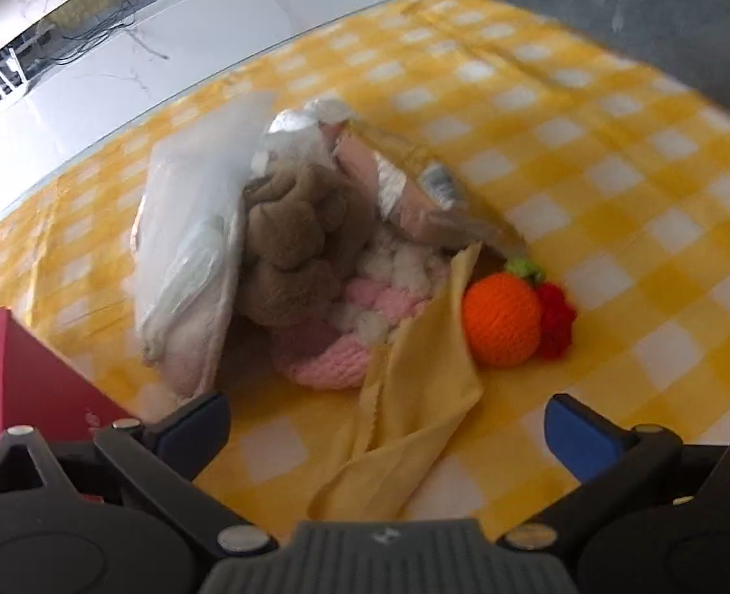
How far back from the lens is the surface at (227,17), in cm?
136.9 centimetres
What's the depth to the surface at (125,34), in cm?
126.1 centimetres
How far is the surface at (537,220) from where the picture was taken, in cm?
26.6 centimetres
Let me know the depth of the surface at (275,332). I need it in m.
0.243 metres
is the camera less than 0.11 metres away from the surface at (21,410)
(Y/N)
N
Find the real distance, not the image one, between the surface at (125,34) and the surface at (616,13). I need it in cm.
153.8 centimetres
